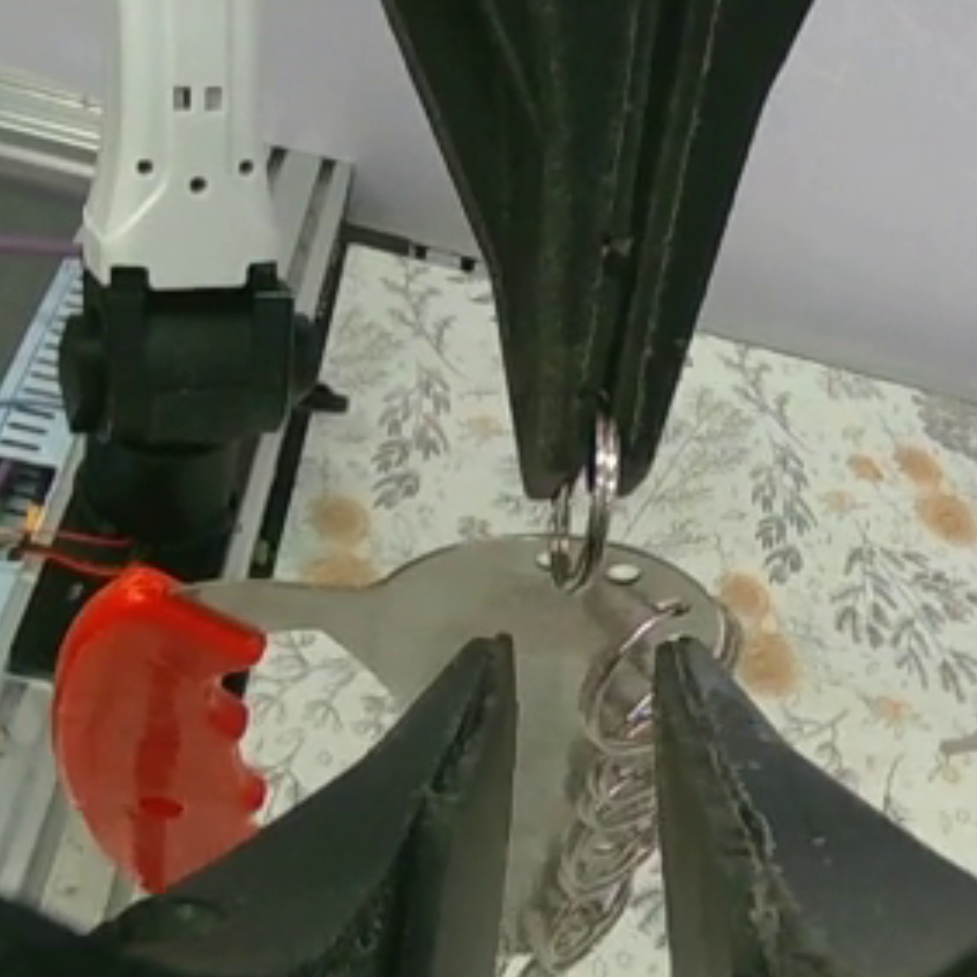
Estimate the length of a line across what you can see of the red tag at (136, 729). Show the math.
Actual span ≈ 2.6 cm
Edges: (53, 731), (247, 727)
Span in pixels = √((247 − 53)² + (731 − 727)²) = 194 px
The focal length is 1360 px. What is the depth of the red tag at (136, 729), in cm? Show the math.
Depth = focal length × actual span / span in pixels = 1360 × 2.6 / 194 = 18.2 cm
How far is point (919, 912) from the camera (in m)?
0.076
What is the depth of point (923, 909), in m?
0.077
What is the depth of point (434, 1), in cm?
16.4
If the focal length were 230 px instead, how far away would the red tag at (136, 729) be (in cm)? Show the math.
Depth = focal length × actual span / span in pixels = 230 × 2.6 / 194 = 3.1 cm
